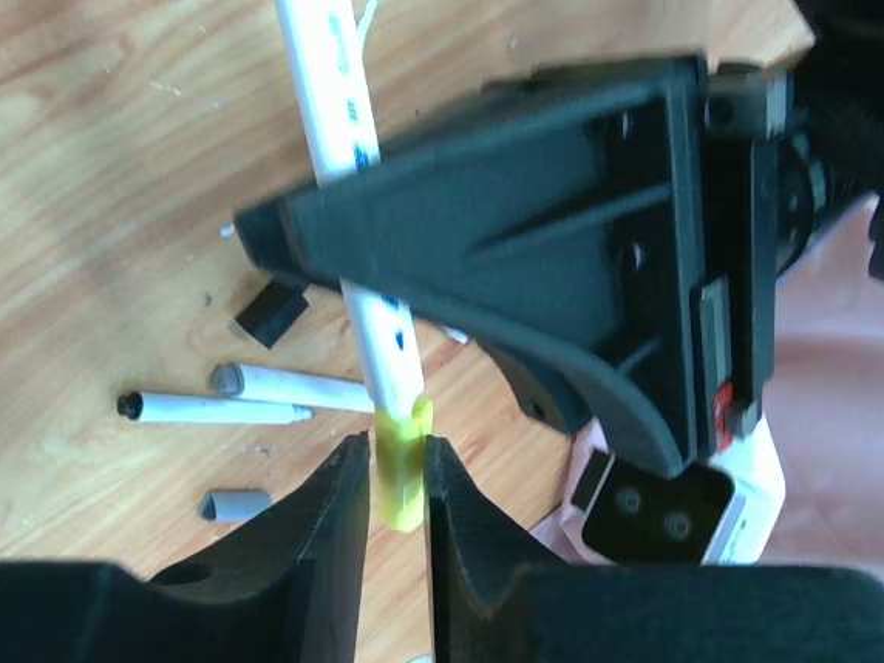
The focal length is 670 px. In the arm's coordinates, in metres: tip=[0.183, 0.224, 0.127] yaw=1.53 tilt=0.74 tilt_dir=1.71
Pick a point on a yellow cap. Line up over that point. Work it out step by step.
Yellow cap: at (397, 431)
Spot straight below the gripper: (395, 452)
Offset right in the picture: about -0.001 m
Offset up in the picture: about 0.009 m
Picture right, in the arm's axes = (cos(yaw), sin(yaw)) = (cos(1.53), sin(1.53)) = (0.041, 0.999)
Picture up, in the arm's axes = (-sin(yaw), cos(yaw)) = (-0.999, 0.041)
Move = offset right * picture right + offset up * picture up = -0.001 * (0.041, 0.999) + 0.009 * (-0.999, 0.041) = (-0.009, -0.001) m
New position = tip + move = (0.183, 0.224) + (-0.009, -0.001) = (0.174, 0.223) m
Length of the move = sqrt((-0.009)^2 + (-0.001)^2) = 0.009 m
Lined up before the move (within 0.02 m)? 0.009 < 0.02, so yes
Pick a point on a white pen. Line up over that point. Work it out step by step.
White pen: at (142, 407)
Spot straight below the gripper: (395, 452)
Offset right in the picture: about -0.028 m
Offset up in the picture: about -0.045 m (as if seen from straight overhead; perspective puts the point's pixel above the landing spot)
Picture right, in the arm's axes = (cos(yaw), sin(yaw)) = (cos(1.53), sin(1.53)) = (0.041, 0.999)
Picture up, in the arm's axes = (-sin(yaw), cos(yaw)) = (-0.999, 0.041)
Move = offset right * picture right + offset up * picture up = -0.028 * (0.041, 0.999) + (-0.045) * (-0.999, 0.041) = (0.044, -0.030) m
New position = tip + move = (0.183, 0.224) + (0.044, -0.030) = (0.227, 0.194) m
Length of the move = sqrt(0.044^2 + (-0.030)^2) = 0.053 m
Lined up before the move (within 0.02 m)? 0.053 >= 0.02, so no
